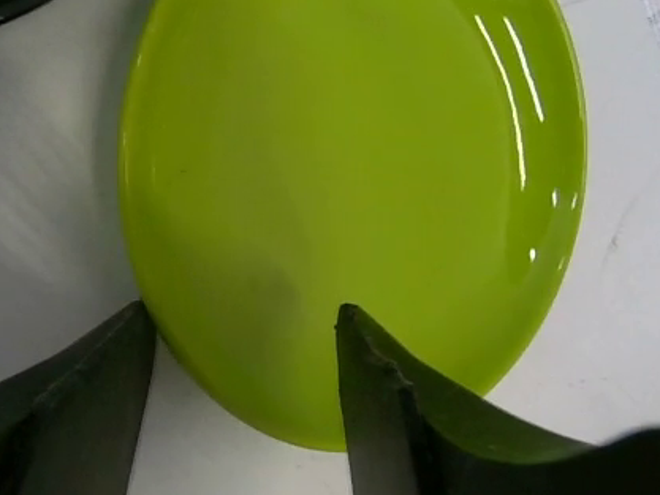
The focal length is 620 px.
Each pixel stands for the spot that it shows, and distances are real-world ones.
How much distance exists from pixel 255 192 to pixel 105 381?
68 millimetres

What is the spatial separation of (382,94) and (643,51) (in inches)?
5.47

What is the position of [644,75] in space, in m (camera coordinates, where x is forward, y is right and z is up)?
(0.255, 0.123, 0.068)

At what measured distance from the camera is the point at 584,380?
0.26m

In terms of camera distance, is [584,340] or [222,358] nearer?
[222,358]

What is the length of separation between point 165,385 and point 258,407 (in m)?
0.02

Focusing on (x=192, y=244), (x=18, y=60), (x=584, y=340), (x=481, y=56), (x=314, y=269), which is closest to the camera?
(x=18, y=60)

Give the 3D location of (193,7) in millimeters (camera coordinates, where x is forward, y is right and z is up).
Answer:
(135, -30, 53)

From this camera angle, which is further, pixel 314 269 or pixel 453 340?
pixel 453 340

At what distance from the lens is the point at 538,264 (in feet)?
0.67

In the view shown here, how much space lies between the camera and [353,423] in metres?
0.12

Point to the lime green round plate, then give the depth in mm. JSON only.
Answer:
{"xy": [348, 127], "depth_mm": 167}

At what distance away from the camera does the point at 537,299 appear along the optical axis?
7.99 inches

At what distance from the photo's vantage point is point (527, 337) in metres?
0.20

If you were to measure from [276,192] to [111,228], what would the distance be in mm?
42

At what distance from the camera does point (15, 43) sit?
0.401 ft

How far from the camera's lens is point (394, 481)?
8.4cm

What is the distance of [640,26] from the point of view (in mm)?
249
